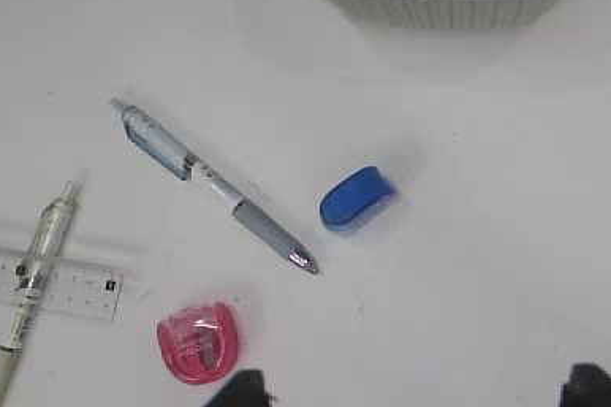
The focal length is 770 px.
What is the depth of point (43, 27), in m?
0.448
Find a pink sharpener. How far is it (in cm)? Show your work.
Position in the image: (198, 339)
Endpoints: (161, 352), (238, 337)
Size in the image = √((238 - 161)² + (352 - 337)²) = 78 px
Physical size ≈ 3.9 cm
Distance from the camera = focal length × physical size / size in the image = 770 × 3.9 / 78 = 38.5 cm
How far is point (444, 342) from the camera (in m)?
0.412
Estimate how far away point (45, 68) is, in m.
0.445
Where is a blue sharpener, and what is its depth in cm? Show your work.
Position in the image: (363, 193)
Endpoints: (324, 222), (385, 179)
Size in the image = √((385 - 324)² + (222 - 179)²) = 75 px
Physical size ≈ 3.8 cm
Distance from the camera = focal length × physical size / size in the image = 770 × 3.8 / 75 = 39.0 cm
